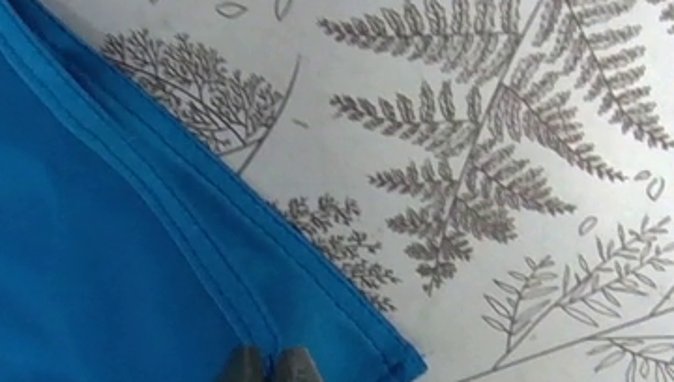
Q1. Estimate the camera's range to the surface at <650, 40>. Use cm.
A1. 18.3 cm

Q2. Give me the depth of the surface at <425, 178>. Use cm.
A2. 19.8 cm

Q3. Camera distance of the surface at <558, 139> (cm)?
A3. 19.1 cm

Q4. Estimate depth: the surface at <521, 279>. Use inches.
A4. 8.0 in

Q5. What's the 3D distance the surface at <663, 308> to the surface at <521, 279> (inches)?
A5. 1.4 in

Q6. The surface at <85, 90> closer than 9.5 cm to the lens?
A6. No

